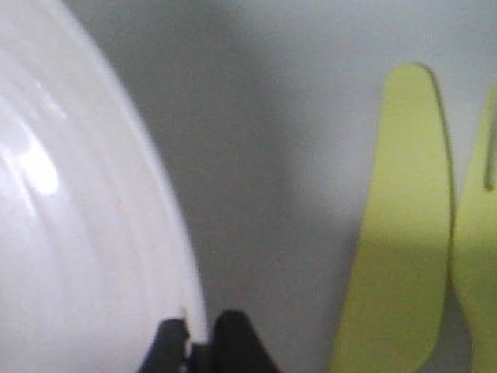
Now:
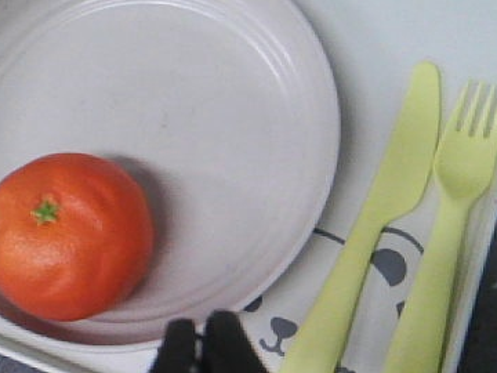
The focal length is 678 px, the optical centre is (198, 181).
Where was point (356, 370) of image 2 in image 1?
out of view
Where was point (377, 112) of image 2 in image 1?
[337, 173]
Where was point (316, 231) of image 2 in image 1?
out of view
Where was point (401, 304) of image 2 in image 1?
out of view
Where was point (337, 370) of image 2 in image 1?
out of view
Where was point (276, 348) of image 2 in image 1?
out of view
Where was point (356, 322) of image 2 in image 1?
out of view
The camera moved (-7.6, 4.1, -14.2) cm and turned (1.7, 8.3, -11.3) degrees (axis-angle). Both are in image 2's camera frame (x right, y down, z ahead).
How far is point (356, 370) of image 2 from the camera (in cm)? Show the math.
In image 1: out of view, so can't triangulate
Estimated depth ≈ 29.2 cm
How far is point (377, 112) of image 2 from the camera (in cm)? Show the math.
In image 1: (337, 173)
Lens distortion: small
Without the rotation = (337, 173) rotated by (-1.7, -8.3, 11.3) degrees = (235, 210)
Shift in x = 235 - 377 = -142 px
Pixels from centre = 235 - 198 = 37 px
Depth = (focal length * move right - pixels from centre * move ahead) / shift = (678 * (-7.6) - 37 * (-14.2)) / (-142) = (-5152.8 - (-525.4)) / (-142) = -4627.4 / (-142) = 32.6 cm
